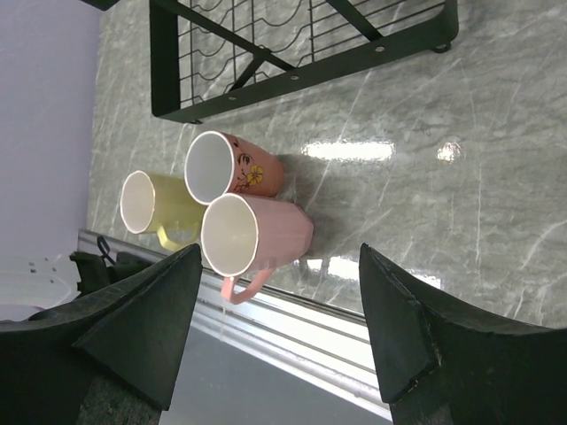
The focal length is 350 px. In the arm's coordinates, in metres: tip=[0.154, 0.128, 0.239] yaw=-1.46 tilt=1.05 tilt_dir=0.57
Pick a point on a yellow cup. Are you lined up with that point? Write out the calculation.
Yellow cup: pixel (155, 208)
Going straight down, the gripper lands at: (436, 231)
Offset right in the image ~ -0.297 m
Offset up in the image ~ 0.024 m
Image right, in the arm's axes = (cos(yaw), sin(yaw)) = (cos(-1.46), sin(-1.46)) = (0.111, -0.994)
Image up, in the arm's axes = (-sin(yaw), cos(yaw)) = (0.994, 0.111)
Move = offset right * image right + offset up * image up = -0.297 * (0.111, -0.994) + 0.024 * (0.994, 0.111) = (-0.009, 0.298) m
Target = tip + move = (0.154, 0.128) + (-0.009, 0.298) = (0.145, 0.426) m
Distance to move = sqrt((-0.009)**2 + 0.298**2) = 0.298 m
Lined up (within 0.02 m)? 0.298 >= 0.02, so no
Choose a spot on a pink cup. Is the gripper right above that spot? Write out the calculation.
Pink cup: pixel (258, 234)
Going straight down, the gripper lands at: (436, 231)
Offset right in the image ~ -0.125 m
Offset up in the image ~ -0.001 m
Image right, in the arm's axes = (cos(yaw), sin(yaw)) = (cos(-1.46), sin(-1.46)) = (0.111, -0.994)
Image up, in the arm's axes = (-sin(yaw), cos(yaw)) = (0.994, 0.111)
Move = offset right * image right + offset up * image up = -0.125 * (0.111, -0.994) + (-0.001) * (0.994, 0.111) = (-0.015, 0.124) m
Target = tip + move = (0.154, 0.128) + (-0.015, 0.124) = (0.139, 0.252) m
Distance to move = sqrt((-0.015)**2 + 0.124**2) = 0.125 m
Lined up (within 0.02 m)? 0.125 >= 0.02, so no
